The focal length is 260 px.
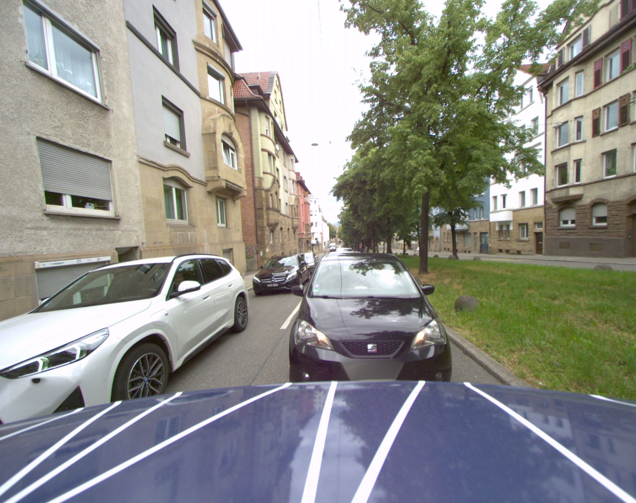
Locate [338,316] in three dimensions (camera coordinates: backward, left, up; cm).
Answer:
(-276, -22, -70)

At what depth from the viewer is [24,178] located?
19.4 ft

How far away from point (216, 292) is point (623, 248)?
952 inches

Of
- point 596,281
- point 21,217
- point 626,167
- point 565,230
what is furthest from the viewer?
point 565,230

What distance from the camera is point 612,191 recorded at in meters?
16.1

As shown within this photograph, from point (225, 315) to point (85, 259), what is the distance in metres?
5.07

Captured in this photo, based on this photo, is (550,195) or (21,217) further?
(550,195)

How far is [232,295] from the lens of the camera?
5057mm

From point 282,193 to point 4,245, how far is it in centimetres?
2581

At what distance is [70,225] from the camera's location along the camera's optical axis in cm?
680

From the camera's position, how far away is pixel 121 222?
8.29m

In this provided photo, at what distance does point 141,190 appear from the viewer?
9162mm

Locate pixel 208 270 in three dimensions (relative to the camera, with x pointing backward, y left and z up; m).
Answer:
(-4.81, 1.96, -0.34)

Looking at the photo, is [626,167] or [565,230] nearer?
[626,167]

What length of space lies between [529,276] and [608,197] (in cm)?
1518

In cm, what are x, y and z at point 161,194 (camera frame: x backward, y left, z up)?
(-1012, 585, 215)

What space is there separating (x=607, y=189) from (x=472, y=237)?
18.6m

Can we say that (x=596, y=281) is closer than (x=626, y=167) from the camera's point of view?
Yes

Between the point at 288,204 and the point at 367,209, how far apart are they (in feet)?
62.9

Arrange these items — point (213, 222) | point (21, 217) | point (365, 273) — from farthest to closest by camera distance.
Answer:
1. point (213, 222)
2. point (21, 217)
3. point (365, 273)

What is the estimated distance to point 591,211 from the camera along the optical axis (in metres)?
17.6

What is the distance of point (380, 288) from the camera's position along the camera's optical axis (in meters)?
4.10

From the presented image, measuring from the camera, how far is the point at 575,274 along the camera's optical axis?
335 inches
